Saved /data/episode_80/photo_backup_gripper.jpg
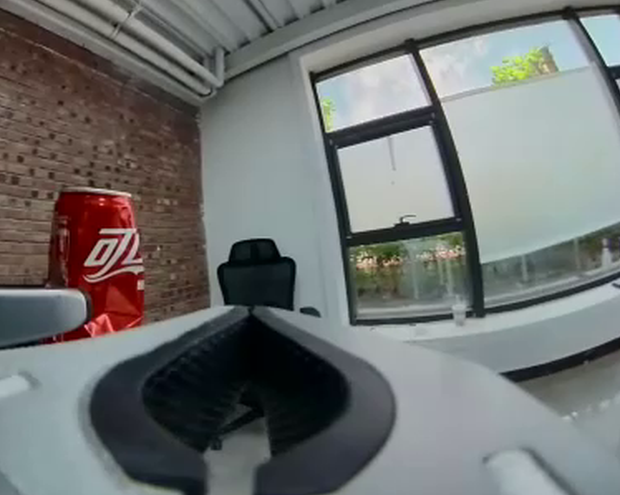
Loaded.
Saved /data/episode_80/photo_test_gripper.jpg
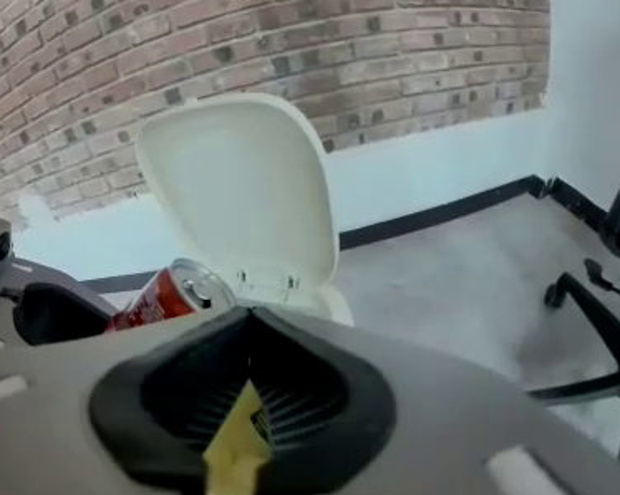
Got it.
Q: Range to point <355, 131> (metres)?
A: 0.6
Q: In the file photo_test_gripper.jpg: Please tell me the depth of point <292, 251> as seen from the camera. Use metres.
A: 0.3
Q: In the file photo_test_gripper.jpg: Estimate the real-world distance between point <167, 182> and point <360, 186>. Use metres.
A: 0.6
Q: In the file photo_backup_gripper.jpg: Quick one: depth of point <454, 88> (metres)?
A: 1.6
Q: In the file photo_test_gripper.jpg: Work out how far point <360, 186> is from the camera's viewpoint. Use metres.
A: 0.8
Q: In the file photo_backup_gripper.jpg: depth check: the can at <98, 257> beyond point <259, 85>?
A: No
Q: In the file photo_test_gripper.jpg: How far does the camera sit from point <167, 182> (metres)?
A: 0.2
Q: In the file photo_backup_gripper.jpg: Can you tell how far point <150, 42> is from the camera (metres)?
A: 1.1
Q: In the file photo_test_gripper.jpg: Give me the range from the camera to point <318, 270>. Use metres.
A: 0.3
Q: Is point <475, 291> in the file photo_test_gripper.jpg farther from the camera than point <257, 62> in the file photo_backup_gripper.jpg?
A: No
